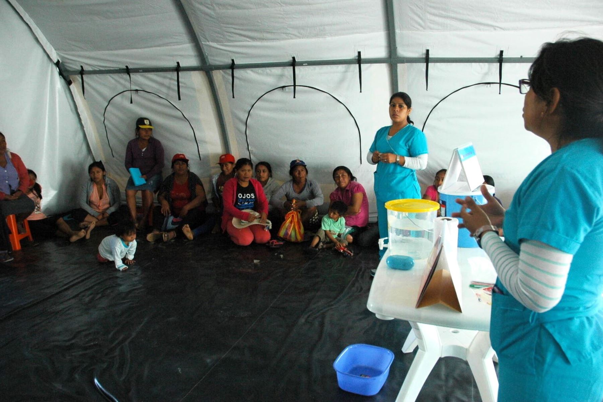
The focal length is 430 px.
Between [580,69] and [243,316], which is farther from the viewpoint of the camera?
[243,316]

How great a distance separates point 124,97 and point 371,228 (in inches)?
152

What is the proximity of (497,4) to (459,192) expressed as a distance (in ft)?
8.96

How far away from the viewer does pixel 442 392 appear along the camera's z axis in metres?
2.19

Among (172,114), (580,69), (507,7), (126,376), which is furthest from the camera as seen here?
(172,114)

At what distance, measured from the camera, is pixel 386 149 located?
348 cm

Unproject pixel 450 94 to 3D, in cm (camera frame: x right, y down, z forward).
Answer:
(164, -117, 471)

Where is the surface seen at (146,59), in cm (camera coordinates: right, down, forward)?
(-199, -182, 550)

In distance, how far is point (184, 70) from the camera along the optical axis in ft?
17.8

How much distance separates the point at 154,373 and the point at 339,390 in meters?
1.07

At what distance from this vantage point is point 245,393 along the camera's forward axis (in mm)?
2248

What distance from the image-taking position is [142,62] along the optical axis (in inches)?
218

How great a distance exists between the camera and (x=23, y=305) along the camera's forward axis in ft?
11.2

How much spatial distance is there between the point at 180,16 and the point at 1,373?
389 cm

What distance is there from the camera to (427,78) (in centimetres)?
462

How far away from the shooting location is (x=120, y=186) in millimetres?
6586

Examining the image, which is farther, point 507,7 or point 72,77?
point 72,77

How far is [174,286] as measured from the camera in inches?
147

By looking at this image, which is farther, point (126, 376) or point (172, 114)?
point (172, 114)

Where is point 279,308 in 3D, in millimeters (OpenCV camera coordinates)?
(-164, 810, 3242)

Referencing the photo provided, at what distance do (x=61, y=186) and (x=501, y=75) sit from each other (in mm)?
5877

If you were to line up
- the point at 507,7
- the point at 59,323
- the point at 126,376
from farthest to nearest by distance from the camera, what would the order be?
the point at 507,7 > the point at 59,323 > the point at 126,376

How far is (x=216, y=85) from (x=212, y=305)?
10.3ft
